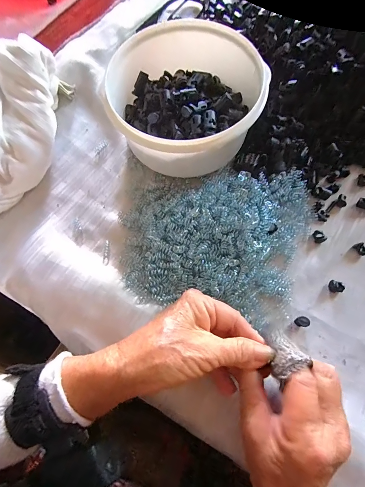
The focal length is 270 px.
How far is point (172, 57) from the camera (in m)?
0.260
